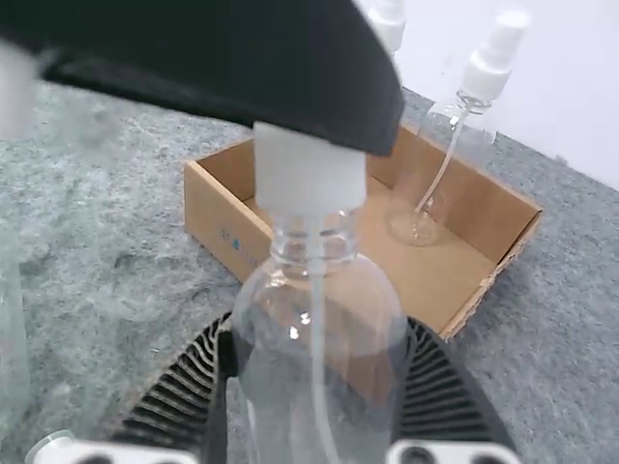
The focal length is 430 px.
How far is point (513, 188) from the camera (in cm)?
38.1
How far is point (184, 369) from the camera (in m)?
0.097
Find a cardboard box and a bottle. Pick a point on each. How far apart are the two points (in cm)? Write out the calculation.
Cardboard box: pixel (441, 280), depth ≈ 28.3 cm
Bottle: pixel (458, 126), depth ≈ 24.8 cm
Offset across the image ≈ 9.2 cm
Depth offset = 28.3 − 24.8 = 3.5 cm
Distance = √(offset across the image² + depth offset²) = √(9.2² + 3.5²) = 9.8 cm
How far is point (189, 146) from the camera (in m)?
0.330
